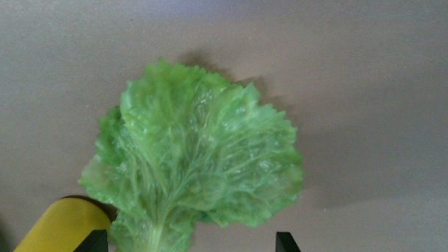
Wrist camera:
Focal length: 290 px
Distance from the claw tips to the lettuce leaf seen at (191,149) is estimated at 0.05 metres.
